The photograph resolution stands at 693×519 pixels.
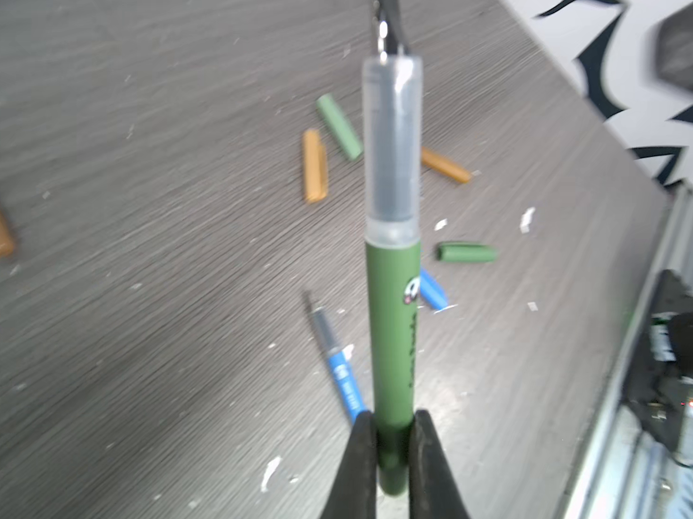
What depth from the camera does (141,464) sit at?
181mm

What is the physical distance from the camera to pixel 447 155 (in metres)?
0.31

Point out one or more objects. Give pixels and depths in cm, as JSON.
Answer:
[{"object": "dark green pen", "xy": [392, 323], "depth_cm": 6.9}, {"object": "blue pen", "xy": [344, 379], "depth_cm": 20.8}]

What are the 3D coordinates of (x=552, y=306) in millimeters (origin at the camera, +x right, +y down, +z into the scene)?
(203, 44, 287)

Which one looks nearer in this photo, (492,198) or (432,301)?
(432,301)

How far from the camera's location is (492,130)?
34.3cm

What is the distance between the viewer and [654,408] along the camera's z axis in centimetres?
26.9

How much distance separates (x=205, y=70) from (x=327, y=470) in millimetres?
285

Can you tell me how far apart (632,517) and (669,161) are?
0.50 metres

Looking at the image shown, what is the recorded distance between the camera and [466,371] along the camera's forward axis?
0.796ft

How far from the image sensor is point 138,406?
0.19 metres

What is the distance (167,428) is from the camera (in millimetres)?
188

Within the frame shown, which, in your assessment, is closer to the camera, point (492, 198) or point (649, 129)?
point (492, 198)

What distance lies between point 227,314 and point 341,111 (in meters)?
0.19

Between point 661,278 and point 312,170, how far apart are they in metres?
0.43

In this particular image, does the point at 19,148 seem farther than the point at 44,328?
Yes

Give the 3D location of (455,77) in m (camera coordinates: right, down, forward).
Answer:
(0.130, -0.201, 0.354)

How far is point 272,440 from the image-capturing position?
19.7 centimetres
